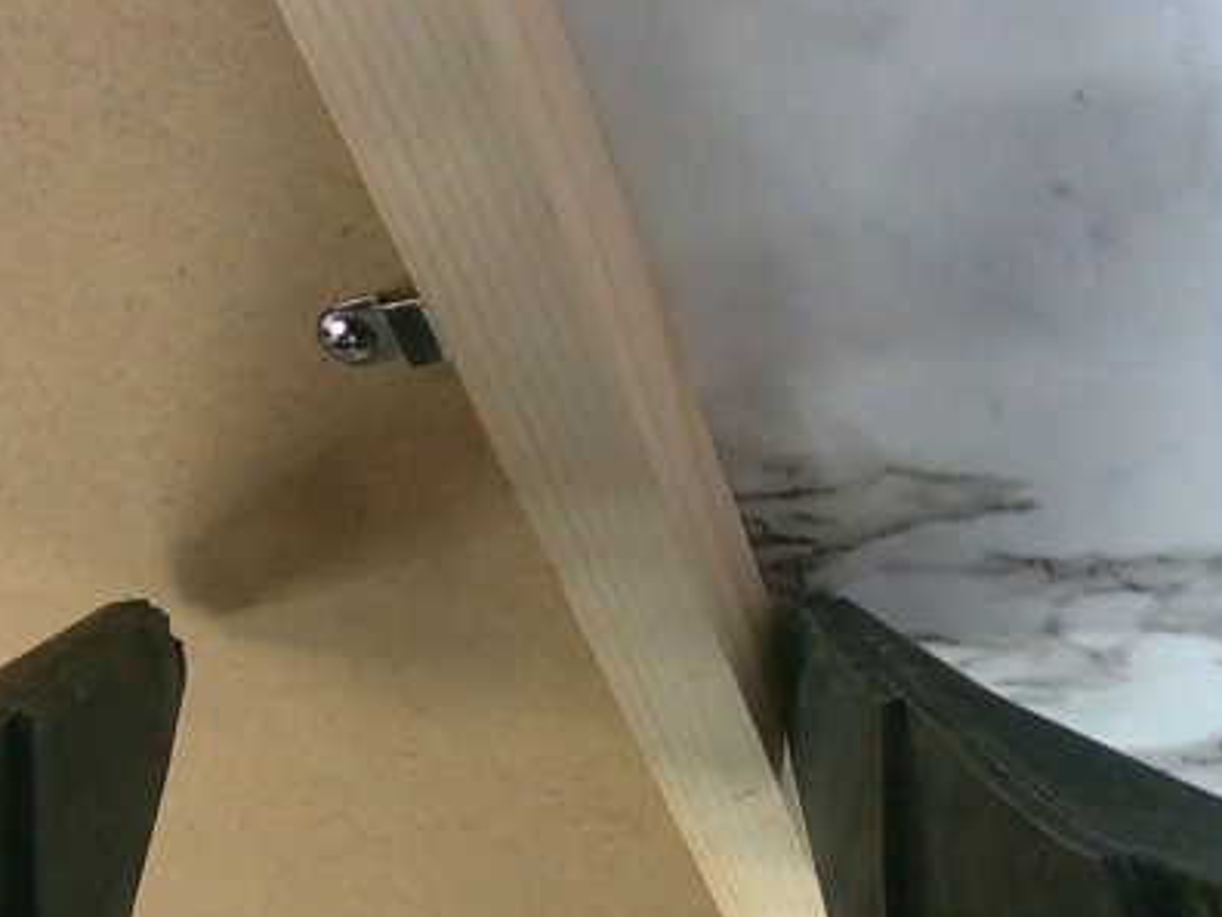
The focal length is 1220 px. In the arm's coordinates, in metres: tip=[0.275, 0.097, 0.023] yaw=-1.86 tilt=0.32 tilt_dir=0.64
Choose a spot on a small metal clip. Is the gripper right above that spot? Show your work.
Small metal clip: at (374, 328)
Where the gripper would land: (482, 605)
Error right in the picture: about -0.010 m
Error up in the picture: about 0.040 m
Picture right, in the arm's axes = (cos(yaw), sin(yaw)) = (cos(-1.86), sin(-1.86)) = (-0.285, -0.958)
Picture up, in the arm's axes = (-sin(yaw), cos(yaw)) = (0.958, -0.285)
Move = error right * picture right + error up * picture up = -0.010 * (-0.285, -0.958) + 0.040 * (0.958, -0.285) = (0.041, -0.002) m
Goal = tip + move = (0.275, 0.097) + (0.041, -0.002) = (0.316, 0.095) m
Length of the move = sqrt(0.041^2 + (-0.002)^2) = 0.041 m
Lined up (within 0.02 m)? 0.041 >= 0.02, so no
